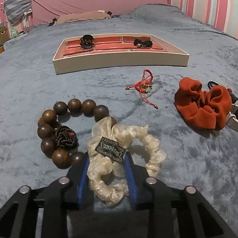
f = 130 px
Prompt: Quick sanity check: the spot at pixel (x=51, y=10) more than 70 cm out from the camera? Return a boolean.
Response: true

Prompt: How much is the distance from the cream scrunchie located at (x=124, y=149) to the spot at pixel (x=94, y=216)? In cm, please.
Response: 6.5 cm

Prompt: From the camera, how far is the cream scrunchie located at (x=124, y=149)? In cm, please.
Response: 11.2 cm

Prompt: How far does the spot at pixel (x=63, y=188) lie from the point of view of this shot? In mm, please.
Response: 66 mm

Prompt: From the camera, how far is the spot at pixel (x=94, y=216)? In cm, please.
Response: 9.0 cm

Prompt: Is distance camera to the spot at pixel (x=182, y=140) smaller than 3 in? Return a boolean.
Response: false

